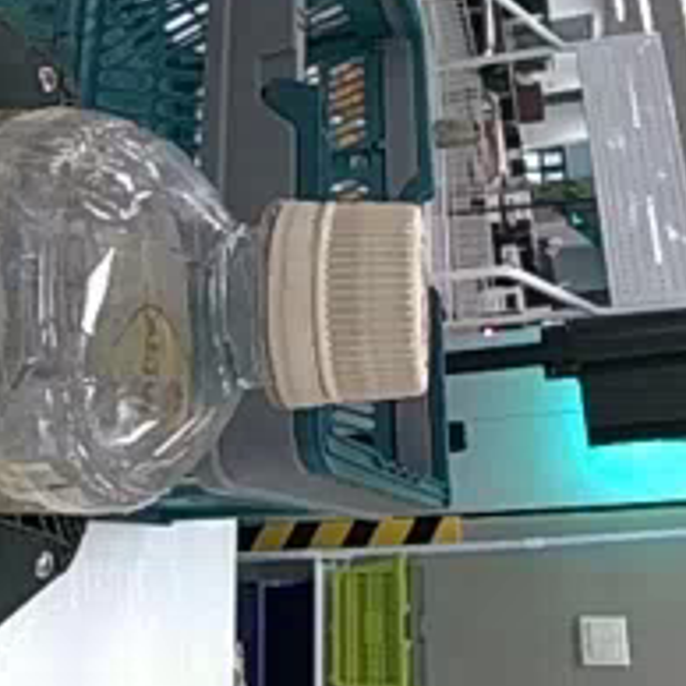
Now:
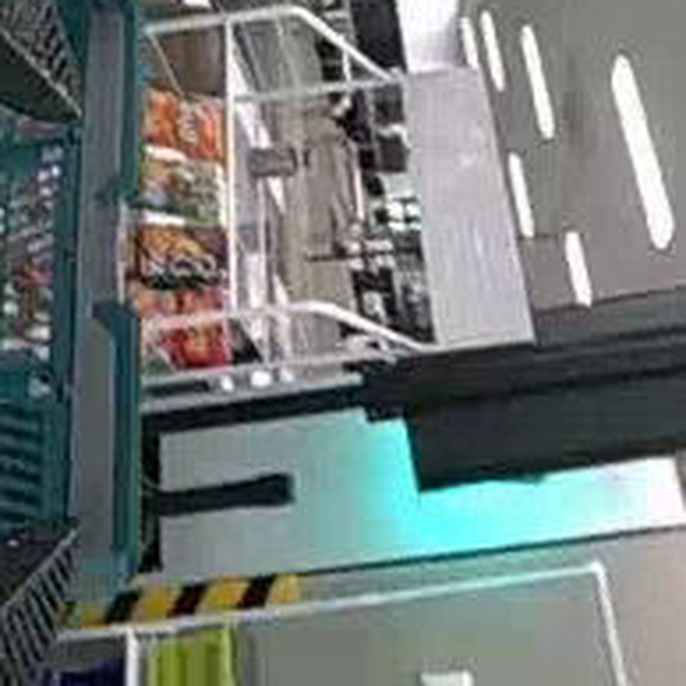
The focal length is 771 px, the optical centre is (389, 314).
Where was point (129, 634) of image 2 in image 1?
[316, 558]
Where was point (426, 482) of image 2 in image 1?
[597, 437]
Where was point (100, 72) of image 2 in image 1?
[396, 91]
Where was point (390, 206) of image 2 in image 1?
[527, 157]
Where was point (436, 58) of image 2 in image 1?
out of view
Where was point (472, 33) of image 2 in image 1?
out of view
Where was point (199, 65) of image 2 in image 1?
hidden
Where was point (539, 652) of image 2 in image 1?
out of view
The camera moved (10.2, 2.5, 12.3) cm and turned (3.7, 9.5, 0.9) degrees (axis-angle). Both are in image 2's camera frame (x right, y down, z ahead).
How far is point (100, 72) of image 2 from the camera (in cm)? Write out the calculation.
Match in image 1: (396, 91)
Lens distortion: small
Corrected for the turn = (396, 91) rotated by (-3.7, -9.5, -0.9) degrees = (265, 143)
Shift in x = 265 − 100 = 165 px
Pixels from centre = 265 − 389 = -124 px
Depth = (focal length × move right − pixels from centre × move ahead) ÷ shift = (771 × 10.2 − (-124) × 12.3) ÷ 165 = (7864.2 − (-1525.2)) ÷ 165 = 9389.4 ÷ 165 = 56.9 cm
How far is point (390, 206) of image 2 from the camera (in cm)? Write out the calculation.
Match in image 1: (527, 157)
Lens distortion: small
Corrected for the turn = (527, 157) rotated by (-3.7, -9.5, -0.9) degrees = (395, 209)
Shift in x = 395 − 390 = 5 px, too small to triangulate
Estimated depth ≈ 902.2 cm
